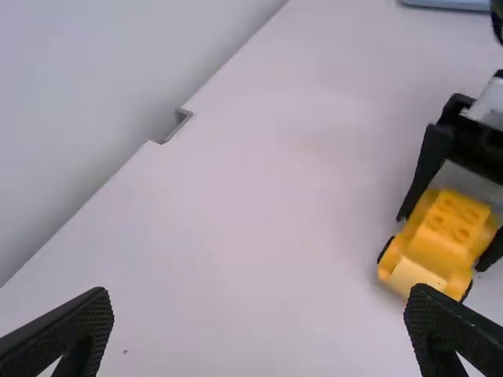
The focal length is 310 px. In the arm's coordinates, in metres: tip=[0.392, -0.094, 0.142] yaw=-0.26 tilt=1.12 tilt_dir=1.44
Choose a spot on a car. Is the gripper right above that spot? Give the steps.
Car: pixel (440, 236)
Going straight down, the gripper lands at: (321, 372)
Error right in the image ≈ 0.098 m
Error up in the image ≈ 0.072 m
Image right, in the arm's axes = (cos(yaw), sin(yaw)) = (cos(-0.26), sin(-0.26)) = (0.966, -0.257)
Image up, in the arm's axes = (-sin(yaw), cos(yaw)) = (0.257, 0.966)
Move = error right * image right + error up * image up = 0.098 * (0.966, -0.257) + 0.072 * (0.257, 0.966) = (0.113, 0.044) m
New position = tip + move = (0.392, -0.094) + (0.113, 0.044) = (0.505, -0.050) m
Distance to move = sqrt(0.113^2 + 0.044^2) = 0.121 m
Lined up (within 0.02 m)? 0.121 >= 0.02, so no
